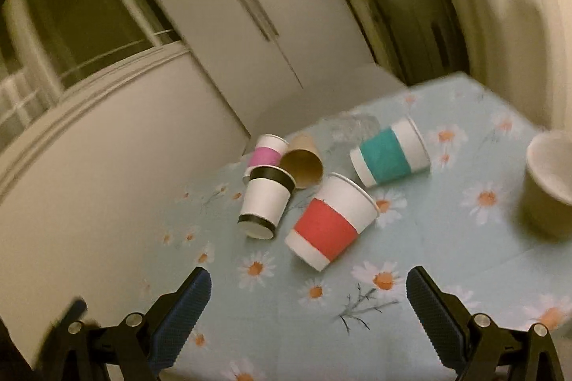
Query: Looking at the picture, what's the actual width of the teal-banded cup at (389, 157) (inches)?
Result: I'd estimate 2.5 in.
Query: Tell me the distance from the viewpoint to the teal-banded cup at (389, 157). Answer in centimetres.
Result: I'd say 27.0 cm.
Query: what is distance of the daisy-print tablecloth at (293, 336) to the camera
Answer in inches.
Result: Its depth is about 8.9 in.
